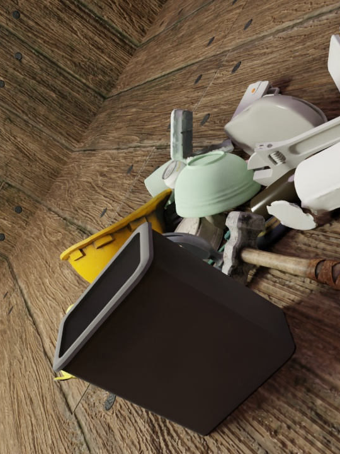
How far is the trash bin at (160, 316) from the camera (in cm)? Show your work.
Opposite edges: (88, 287), (253, 392)
True size ≈ 23.8 cm
Size in pixels = √((253 - 88)² + (392 - 287)²) = 196 px
Focal length ≈ 580 px
Depth = focal length · true size / size in pixels = 580 · 23.8 / 196 = 70.4 cm
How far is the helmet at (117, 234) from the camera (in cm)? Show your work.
Opposite edges: (69, 264), (172, 192)
True size ≈ 24.5 cm
Size in pixels = √((172 - 69)² + (264 - 192)²) = 126 px
Depth = focal length · true size / size in pixels = 580 · 24.5 / 126 = 112.8 cm
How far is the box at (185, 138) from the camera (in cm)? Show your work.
Opposite edges: (170, 146), (233, 146)
True size ≈ 12.2 cm
Size in pixels = 233 - 170 = 63 px
Depth = focal length · true size / size in pixels = 580 · 12.2 / 63 = 112.3 cm
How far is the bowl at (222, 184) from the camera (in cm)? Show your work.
Opposite edges: (174, 185), (260, 185)
True size ≈ 14.4 cm
Size in pixels = 260 - 174 = 86 px
Depth = focal length · true size / size in pixels = 580 · 14.4 / 86 = 97.1 cm
